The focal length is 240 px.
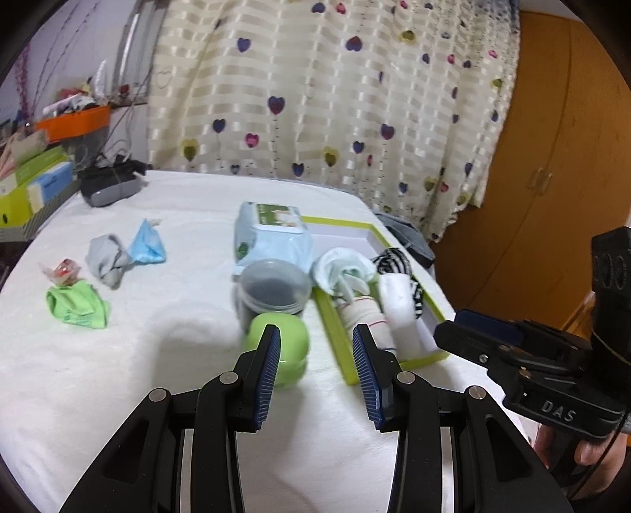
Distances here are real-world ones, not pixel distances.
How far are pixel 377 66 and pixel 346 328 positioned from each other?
0.80 m

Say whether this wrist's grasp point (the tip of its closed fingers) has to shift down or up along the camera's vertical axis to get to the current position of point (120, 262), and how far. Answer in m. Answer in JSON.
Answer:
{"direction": "up", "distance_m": 0.042}

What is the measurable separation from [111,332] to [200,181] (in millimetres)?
426

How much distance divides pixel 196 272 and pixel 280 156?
602 mm

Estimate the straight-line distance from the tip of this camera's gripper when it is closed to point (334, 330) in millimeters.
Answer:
126

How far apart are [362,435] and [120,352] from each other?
9.67 inches

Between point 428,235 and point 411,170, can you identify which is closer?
point 411,170

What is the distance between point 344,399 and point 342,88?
82.6cm

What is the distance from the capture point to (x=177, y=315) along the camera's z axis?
232 millimetres

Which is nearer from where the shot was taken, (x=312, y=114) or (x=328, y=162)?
(x=312, y=114)

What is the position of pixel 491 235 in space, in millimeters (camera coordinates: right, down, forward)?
(757, -139, 837)

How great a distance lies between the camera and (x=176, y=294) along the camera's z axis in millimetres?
253

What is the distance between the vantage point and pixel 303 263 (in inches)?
11.31

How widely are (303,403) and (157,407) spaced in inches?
6.53

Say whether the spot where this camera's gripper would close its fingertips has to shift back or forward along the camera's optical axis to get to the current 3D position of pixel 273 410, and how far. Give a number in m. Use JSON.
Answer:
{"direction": "forward", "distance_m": 0.054}

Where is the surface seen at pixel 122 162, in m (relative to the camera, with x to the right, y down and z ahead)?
(-0.418, -0.230, 0.367)

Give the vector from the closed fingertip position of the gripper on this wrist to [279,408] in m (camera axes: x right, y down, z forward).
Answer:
(-0.032, 0.089, 0.057)

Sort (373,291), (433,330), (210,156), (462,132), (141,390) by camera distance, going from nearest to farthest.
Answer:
(141,390) → (373,291) → (433,330) → (210,156) → (462,132)

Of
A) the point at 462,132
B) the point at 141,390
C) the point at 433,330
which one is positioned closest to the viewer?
the point at 141,390

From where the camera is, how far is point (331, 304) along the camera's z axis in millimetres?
262

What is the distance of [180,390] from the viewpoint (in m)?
0.17

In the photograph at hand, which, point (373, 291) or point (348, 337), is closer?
point (348, 337)

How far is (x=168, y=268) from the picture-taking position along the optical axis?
0.28 meters

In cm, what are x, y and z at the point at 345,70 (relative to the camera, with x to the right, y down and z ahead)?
(9.7, -63.2, 58.3)

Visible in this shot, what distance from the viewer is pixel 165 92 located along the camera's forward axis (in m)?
0.42

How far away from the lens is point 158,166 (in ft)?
1.81

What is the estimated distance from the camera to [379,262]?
0.34m
